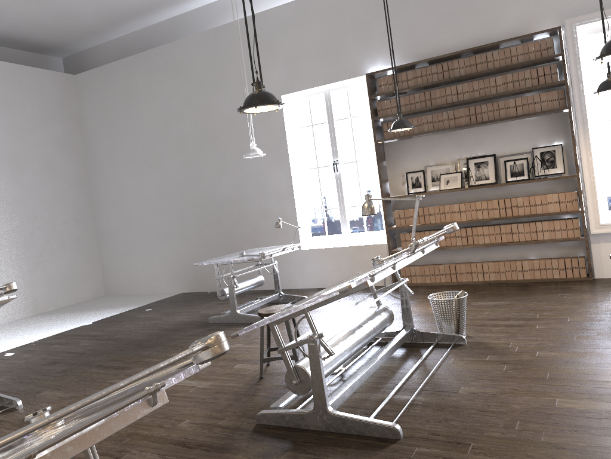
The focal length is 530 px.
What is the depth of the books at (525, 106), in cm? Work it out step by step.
Edges: (524, 96), (526, 114)
Physical size ≈ 22.5 cm
Apparent size = sqrt((526 - 524)^2 + (114 - 96)^2) = 18 px
Depth = focal length * physical size / apparent size = 530 * 22.5 / 18 = 662.5 cm
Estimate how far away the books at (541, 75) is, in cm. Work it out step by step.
Edges: (540, 66), (542, 84)
Physical size ≈ 21.6 cm
Apparent size = sqrt((542 - 540)^2 + (84 - 66)^2) = 18 px
Depth = focal length * physical size / apparent size = 530 * 21.6 / 18 = 636.0 cm
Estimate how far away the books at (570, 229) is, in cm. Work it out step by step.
Edges: (568, 218), (571, 238)
Physical size ≈ 24.2 cm
Apparent size = sqrt((571 - 568)^2 + (238 - 218)^2) = 20 px
Depth = focal length * physical size / apparent size = 530 * 24.2 / 20 = 641.3 cm
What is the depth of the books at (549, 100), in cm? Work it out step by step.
Edges: (549, 91), (550, 110)
Physical size ≈ 22.3 cm
Apparent size = sqrt((550 - 549)^2 + (110 - 91)^2) = 19 px
Depth = focal length * physical size / apparent size = 530 * 22.3 / 19 = 622.1 cm
